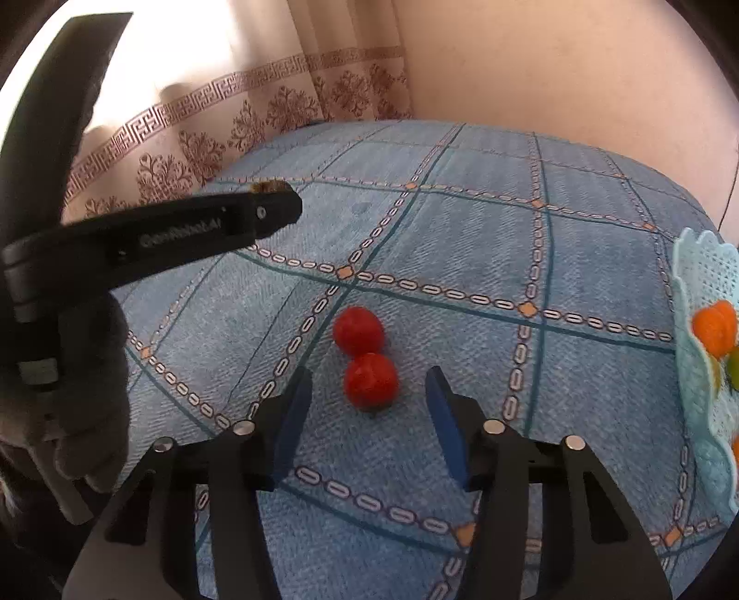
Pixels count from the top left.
Looking at this photo, what's the depth of the point at 312,183?
30.1 cm.

Camera-to-point at 300,465 range?
11.9 cm.

Next: the point at 178,315 or the point at 423,192, which is closer to the camera?
The point at 178,315.

Give the depth of the point at 198,423 relative to the camera.
14.1 cm.

Quick check: how far is the point at 178,315 from the point at 300,465?
16.5 cm.

Tell me how far into the scene the point at 260,425 sits, measured from the camera.
7.7 cm.

